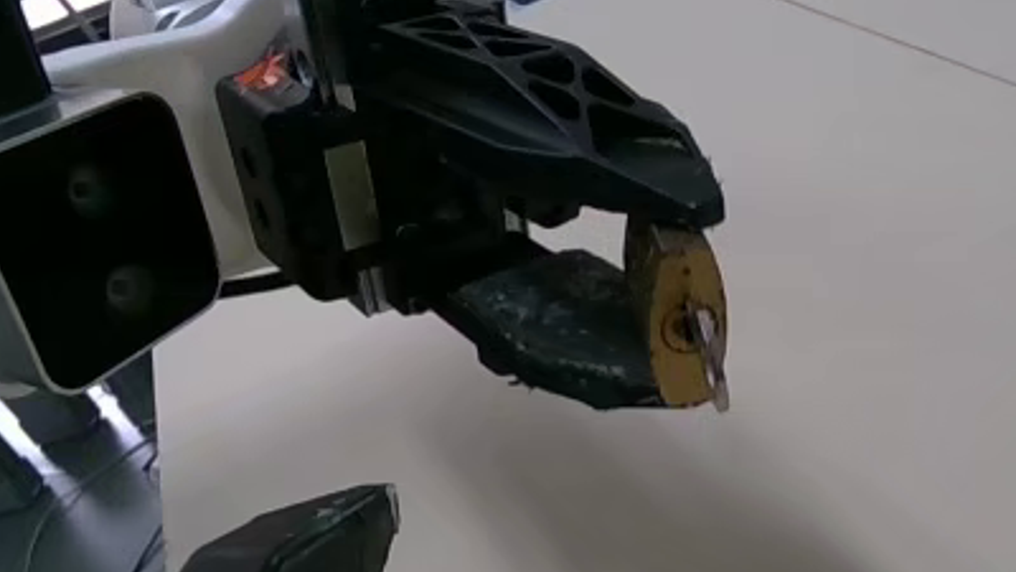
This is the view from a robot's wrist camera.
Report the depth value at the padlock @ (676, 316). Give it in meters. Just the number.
0.141
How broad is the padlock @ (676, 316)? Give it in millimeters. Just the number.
12
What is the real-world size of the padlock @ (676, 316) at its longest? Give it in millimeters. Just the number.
26
